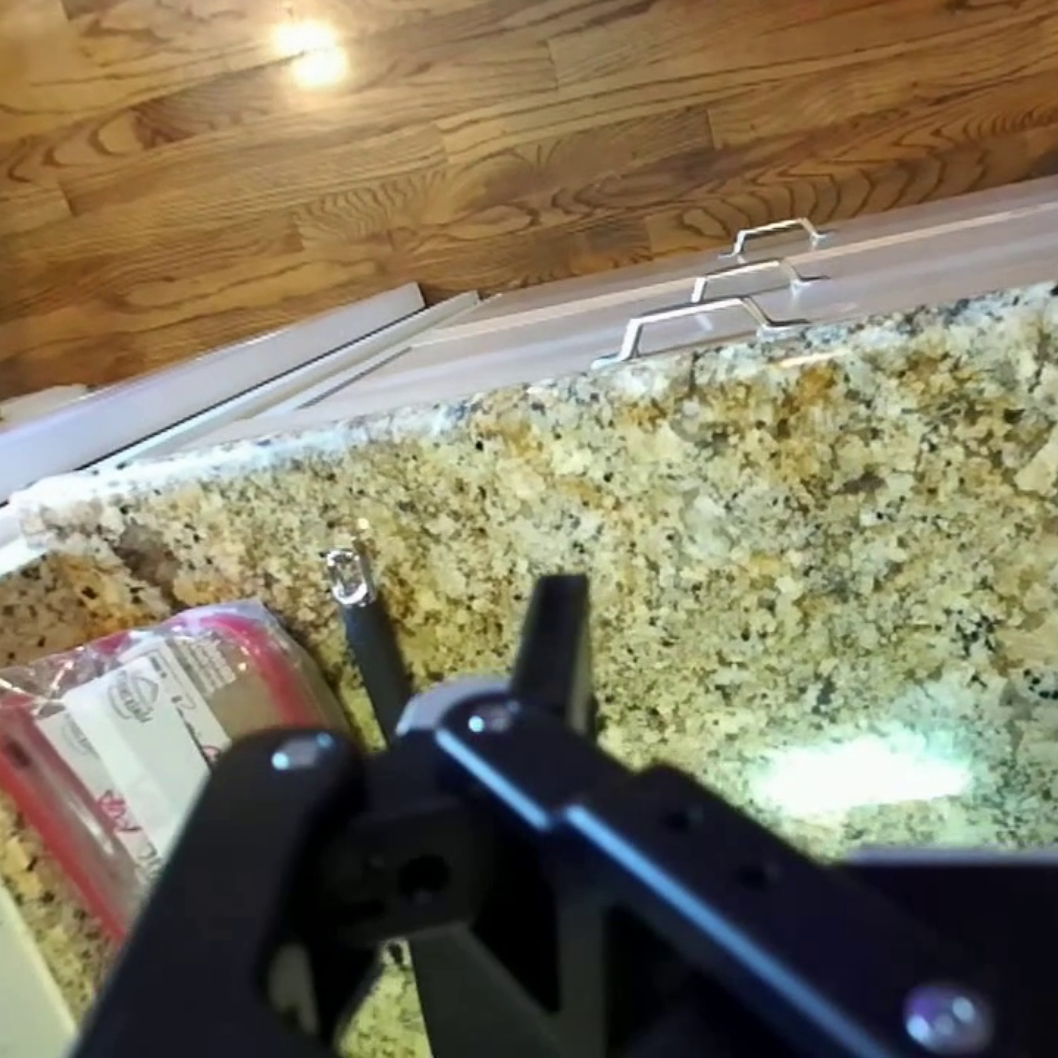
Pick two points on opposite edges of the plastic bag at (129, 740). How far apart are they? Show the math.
Actual size: about 15.9 cm
Opposite edges: (25, 819), (282, 626)
Apparent size = sqrt((282 - 25)^2 + (819 - 626)^2) = 321 px
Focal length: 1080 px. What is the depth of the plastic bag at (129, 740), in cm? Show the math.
Depth = focal length * actual size / apparent size = 1080 * 15.9 / 321 = 53.5 cm
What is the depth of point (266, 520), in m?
0.577
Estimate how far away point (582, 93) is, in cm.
139.0
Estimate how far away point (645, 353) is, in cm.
56.4
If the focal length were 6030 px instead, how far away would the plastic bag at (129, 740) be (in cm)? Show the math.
Depth = focal length * actual size / apparent size = 6030 * 15.9 / 321 = 298.7 cm
